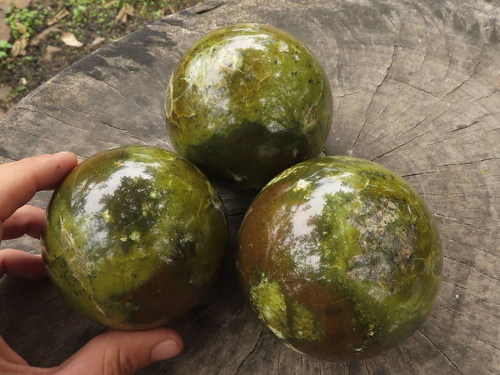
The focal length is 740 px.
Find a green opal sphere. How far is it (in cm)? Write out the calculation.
Location: (339, 258)
Opposite edges: (262, 190), (417, 325)
Apparent span = sqrt((417 - 262)**2 + (325 - 190)**2) = 206 px
Real span ~ 8.1 cm
Distance = focal length * real span / apparent span = 740 * 8.1 / 206 = 29.1 cm
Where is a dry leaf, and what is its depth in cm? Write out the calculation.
Location: (44, 34)
Opposite edges: (30, 43), (59, 25)
Apparent span = sqrt((59 - 30)**2 + (43 - 25)**2) = 34 px
Real span ~ 3.1 cm
Distance = focal length * real span / apparent span = 740 * 3.1 / 34 = 67.5 cm
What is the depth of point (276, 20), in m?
0.45
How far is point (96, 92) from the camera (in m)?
0.41
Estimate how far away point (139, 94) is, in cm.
41.7
